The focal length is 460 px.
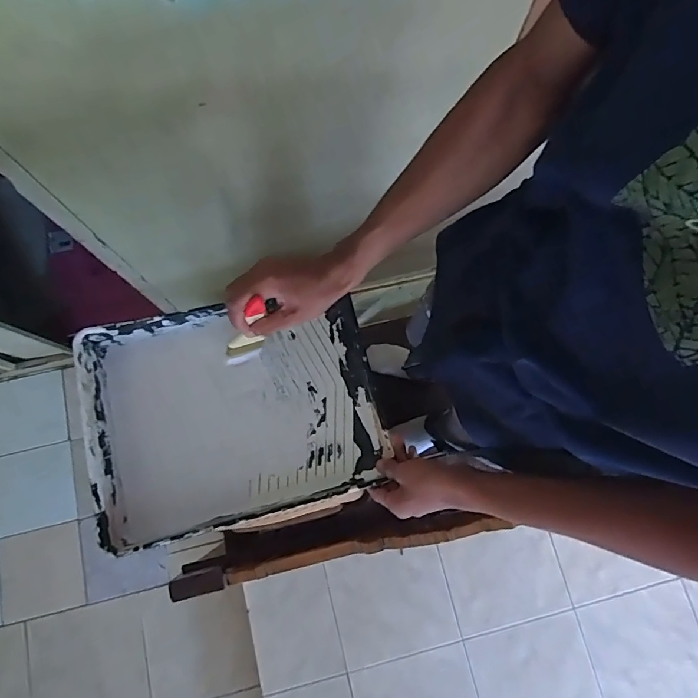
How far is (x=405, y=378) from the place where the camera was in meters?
1.343

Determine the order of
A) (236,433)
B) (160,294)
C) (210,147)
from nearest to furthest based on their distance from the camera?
(236,433), (210,147), (160,294)

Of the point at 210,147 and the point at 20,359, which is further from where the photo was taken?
the point at 20,359

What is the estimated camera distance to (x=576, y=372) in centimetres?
34.0

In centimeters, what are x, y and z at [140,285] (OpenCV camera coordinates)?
(-58.6, -18.0, 128.5)

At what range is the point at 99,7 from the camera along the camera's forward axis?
56.9 cm

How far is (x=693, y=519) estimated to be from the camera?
1.158ft

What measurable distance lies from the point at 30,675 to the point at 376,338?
5.213ft

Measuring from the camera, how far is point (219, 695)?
1.540m

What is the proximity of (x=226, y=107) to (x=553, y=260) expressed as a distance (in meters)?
0.650

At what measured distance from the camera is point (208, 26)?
63.3 centimetres

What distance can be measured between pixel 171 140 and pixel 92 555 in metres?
1.371

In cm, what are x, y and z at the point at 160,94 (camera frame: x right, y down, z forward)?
(-29.4, -39.7, 71.1)

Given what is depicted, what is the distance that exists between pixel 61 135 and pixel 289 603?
4.734 feet

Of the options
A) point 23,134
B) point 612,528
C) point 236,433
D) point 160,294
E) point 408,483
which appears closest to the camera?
point 612,528

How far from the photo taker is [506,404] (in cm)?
44.1

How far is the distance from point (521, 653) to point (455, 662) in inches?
8.40

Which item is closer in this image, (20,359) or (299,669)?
(299,669)

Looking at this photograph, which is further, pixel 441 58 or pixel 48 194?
pixel 48 194

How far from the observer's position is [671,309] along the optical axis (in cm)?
25.5

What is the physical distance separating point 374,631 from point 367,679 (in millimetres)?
138

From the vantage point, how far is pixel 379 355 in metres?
1.351

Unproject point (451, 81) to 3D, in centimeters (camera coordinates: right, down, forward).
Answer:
(18.2, -47.6, 81.3)
